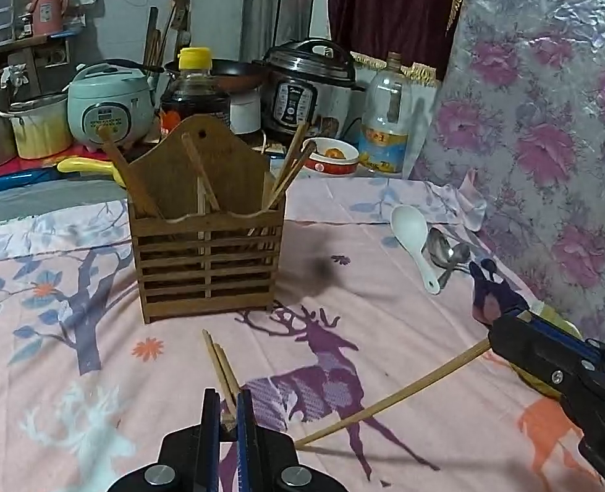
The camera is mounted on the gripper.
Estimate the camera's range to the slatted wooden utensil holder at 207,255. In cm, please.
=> ~35.4 cm
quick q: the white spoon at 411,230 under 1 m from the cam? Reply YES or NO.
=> YES
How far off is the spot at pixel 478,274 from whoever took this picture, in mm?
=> ~438 mm
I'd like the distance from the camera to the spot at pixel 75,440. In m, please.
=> ~0.226 m
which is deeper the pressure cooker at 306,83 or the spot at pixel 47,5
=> the spot at pixel 47,5
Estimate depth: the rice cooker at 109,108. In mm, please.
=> ~743 mm
